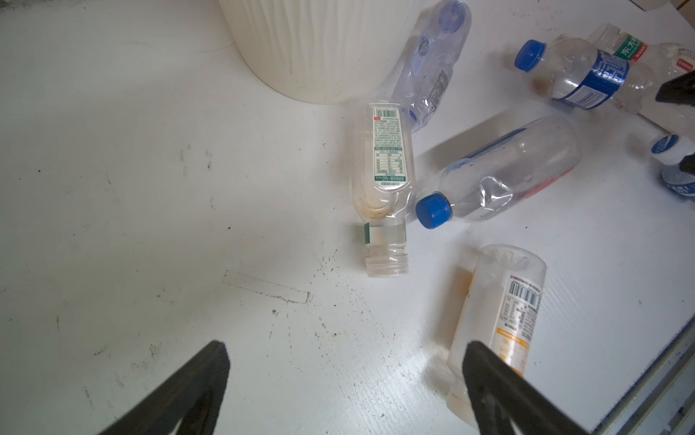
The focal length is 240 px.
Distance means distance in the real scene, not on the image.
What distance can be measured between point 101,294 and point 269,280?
0.150 m

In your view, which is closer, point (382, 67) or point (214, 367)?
point (214, 367)

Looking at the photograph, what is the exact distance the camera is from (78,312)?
21.7 centimetres

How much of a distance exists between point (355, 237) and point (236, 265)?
0.124 meters

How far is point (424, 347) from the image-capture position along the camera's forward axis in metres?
0.244

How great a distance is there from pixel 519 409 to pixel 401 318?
0.188 meters

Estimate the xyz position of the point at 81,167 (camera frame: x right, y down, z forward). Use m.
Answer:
(-0.268, -0.046, 0.245)

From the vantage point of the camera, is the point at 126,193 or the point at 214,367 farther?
the point at 126,193

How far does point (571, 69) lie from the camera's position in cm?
29.0

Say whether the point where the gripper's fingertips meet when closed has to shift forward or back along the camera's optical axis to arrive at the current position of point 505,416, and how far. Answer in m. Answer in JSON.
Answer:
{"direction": "back", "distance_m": 0.017}

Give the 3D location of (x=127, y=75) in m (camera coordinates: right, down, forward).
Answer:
(-0.245, -0.148, 0.272)

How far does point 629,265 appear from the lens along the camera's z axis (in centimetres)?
29.2

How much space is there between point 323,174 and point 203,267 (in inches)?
5.89

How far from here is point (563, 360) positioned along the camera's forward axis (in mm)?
258

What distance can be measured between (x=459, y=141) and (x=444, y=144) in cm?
2.0

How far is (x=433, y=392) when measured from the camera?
23.6 cm

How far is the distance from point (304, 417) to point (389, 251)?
6.29 inches

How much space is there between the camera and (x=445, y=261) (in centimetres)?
26.7

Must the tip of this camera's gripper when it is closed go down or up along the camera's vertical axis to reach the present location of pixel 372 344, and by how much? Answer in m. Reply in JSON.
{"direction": "down", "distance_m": 0.067}

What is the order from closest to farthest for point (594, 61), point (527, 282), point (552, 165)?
point (527, 282) → point (552, 165) → point (594, 61)

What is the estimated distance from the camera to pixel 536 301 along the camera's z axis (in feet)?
0.707

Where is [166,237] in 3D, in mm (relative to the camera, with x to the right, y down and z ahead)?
(-178, 19, 239)

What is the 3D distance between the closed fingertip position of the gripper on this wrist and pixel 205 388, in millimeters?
49

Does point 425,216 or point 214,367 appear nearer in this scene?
point 214,367

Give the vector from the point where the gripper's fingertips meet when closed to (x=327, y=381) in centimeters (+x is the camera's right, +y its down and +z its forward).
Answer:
(-1.8, 9.4, 13.2)

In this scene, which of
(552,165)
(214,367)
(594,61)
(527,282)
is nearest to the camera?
(214,367)

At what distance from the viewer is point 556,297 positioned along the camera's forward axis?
0.895 ft
